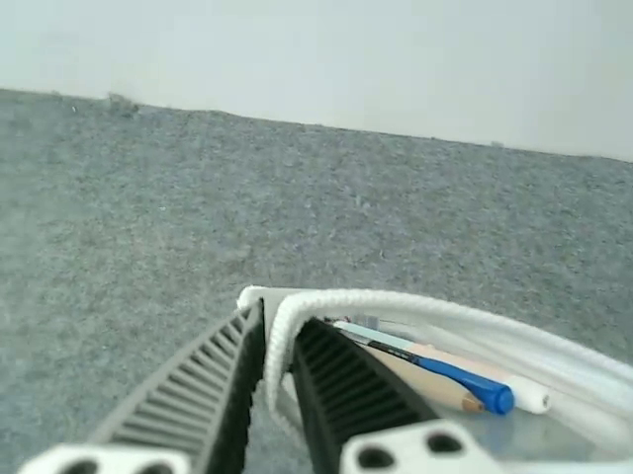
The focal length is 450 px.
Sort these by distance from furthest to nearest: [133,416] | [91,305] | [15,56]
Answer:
[15,56] → [91,305] → [133,416]

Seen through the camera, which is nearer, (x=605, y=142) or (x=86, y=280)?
(x=86, y=280)

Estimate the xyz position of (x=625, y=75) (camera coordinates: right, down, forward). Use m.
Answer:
(0.273, -0.146, 0.391)

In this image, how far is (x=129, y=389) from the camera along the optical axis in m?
0.253

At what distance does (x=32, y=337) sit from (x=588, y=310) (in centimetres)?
36.2

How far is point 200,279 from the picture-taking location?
0.991ft

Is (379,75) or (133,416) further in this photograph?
(379,75)

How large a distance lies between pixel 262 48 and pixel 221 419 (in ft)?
1.167

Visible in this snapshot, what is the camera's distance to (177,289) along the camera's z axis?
297mm

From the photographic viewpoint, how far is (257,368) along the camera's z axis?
0.118 meters

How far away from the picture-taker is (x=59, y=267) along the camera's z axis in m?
0.302

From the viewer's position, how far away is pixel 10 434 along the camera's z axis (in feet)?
0.771

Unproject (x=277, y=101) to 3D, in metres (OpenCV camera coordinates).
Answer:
(-0.034, -0.128, 0.408)

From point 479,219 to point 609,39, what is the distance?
0.190 metres

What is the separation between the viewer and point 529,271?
326 mm

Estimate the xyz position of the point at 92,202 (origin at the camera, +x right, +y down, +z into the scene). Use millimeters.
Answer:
(-168, -29, 338)

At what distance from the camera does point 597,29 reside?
1.192 feet

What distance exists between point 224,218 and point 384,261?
12.4 centimetres

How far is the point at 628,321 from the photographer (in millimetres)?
307

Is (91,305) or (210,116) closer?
(91,305)

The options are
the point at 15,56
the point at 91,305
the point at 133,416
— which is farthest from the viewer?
the point at 15,56

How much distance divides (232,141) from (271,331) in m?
0.295

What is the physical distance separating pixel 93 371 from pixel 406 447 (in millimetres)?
237
